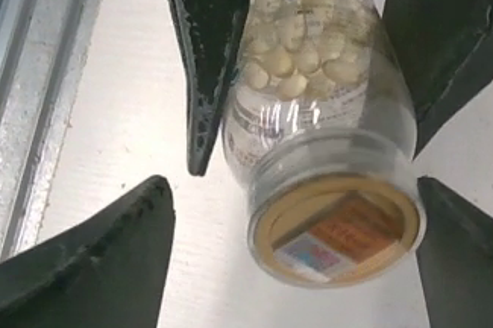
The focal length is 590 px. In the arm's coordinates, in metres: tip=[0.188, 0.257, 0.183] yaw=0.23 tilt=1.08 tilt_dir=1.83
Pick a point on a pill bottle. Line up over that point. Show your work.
Pill bottle: pixel (319, 117)
Where the gripper would land: (294, 191)
Error right in the image ≈ 0.008 m
Error up in the image ≈ 0.015 m
Image right, in the arm's axes = (cos(yaw), sin(yaw)) = (cos(0.23), sin(0.23)) = (0.974, 0.228)
Image up, in the arm's axes = (-sin(yaw), cos(yaw)) = (-0.228, 0.974)
Move = error right × image right + error up × image up = 0.008 × (0.974, 0.228) + 0.015 × (-0.228, 0.974) = (0.004, 0.016) m
Target = tip + move = (0.188, 0.257) + (0.004, 0.016) = (0.192, 0.273) m
Distance to move = √(0.004² + 0.016²) = 0.016 m
Lined up to begin with (within 0.02 m)? 0.016 < 0.02, so yes
